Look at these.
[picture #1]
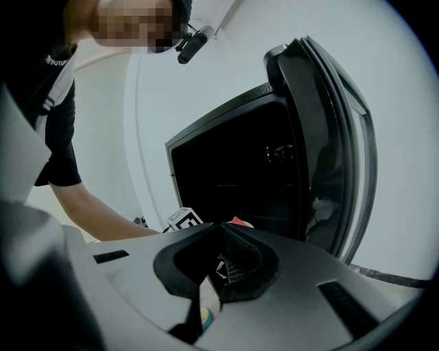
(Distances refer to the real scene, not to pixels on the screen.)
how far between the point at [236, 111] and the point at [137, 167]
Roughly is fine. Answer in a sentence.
I get 737 mm.
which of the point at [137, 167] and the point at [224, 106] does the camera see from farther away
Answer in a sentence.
The point at [137, 167] is further.
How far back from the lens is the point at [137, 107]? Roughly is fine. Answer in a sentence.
That's 576 mm.
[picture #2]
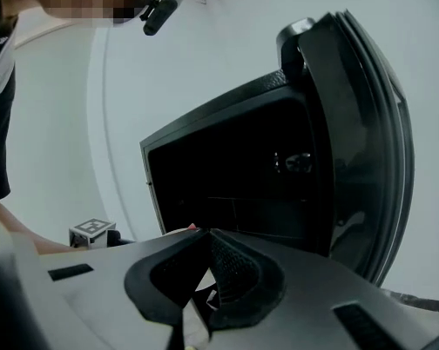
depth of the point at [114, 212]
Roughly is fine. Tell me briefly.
Close to 572 mm.
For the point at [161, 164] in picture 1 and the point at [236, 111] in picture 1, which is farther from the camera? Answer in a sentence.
The point at [161, 164] in picture 1, it's more distant.
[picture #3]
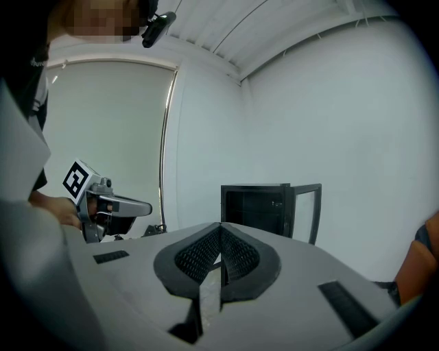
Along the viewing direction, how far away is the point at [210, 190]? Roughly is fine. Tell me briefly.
Somewhere near 1029 mm.
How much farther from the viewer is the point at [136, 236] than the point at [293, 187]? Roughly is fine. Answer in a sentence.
The point at [136, 236] is farther by 329 mm.
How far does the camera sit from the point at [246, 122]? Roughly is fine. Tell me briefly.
Around 1400 mm.
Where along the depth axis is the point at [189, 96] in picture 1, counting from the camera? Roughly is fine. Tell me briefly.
About 704 mm.
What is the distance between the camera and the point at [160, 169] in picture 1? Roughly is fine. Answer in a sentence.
It's 660 mm away.
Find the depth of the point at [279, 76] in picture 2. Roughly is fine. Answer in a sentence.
It's about 107 mm away.
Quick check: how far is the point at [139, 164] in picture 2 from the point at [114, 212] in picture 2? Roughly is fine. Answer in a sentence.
It comes to 303 mm.
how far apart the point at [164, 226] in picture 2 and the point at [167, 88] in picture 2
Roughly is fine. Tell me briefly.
Looks like 786 mm.
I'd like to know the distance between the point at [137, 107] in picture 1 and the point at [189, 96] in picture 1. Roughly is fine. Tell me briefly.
About 417 mm, straight-line.
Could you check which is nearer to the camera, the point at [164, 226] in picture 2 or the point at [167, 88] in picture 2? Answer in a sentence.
I'd say the point at [164, 226] in picture 2.
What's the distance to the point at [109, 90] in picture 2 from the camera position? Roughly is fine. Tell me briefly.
Around 526 mm.
